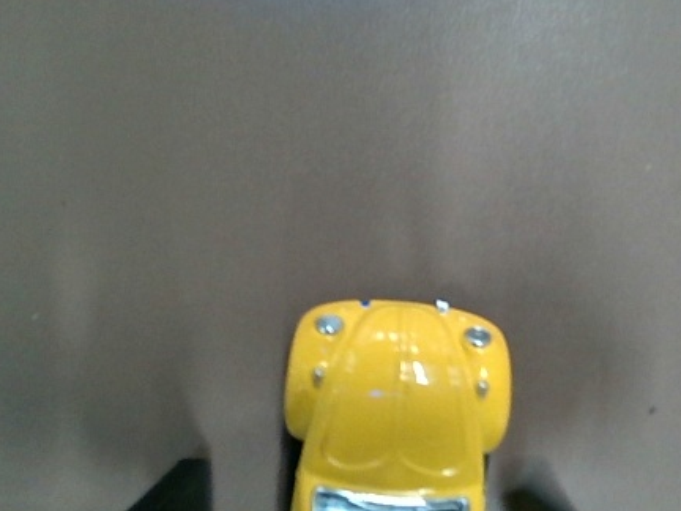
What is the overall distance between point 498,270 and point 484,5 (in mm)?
59

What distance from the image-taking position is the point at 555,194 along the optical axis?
5.30 inches

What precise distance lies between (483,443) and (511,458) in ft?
0.094

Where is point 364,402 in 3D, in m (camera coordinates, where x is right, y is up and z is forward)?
(0.005, -0.026, 0.110)

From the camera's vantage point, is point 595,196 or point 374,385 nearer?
point 374,385

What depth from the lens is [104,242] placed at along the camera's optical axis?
5.58 inches

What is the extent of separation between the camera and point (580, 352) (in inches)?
5.41

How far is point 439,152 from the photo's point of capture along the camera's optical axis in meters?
0.136

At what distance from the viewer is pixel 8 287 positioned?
0.473 feet

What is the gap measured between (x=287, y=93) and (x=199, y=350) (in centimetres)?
6.1

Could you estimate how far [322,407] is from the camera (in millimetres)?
114

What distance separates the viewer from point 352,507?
0.109 metres

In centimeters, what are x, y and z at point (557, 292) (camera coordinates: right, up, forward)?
(5.0, -0.9, 13.7)

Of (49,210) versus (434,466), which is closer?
(434,466)

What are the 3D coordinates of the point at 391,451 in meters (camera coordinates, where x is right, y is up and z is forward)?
(0.009, -0.035, 0.108)

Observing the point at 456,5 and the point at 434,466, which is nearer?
the point at 434,466

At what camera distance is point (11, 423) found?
0.147 meters

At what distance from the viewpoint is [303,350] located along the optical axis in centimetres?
12.2

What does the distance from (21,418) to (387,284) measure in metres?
0.089

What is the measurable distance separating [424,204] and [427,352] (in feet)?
0.127

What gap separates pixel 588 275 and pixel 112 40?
4.66 inches
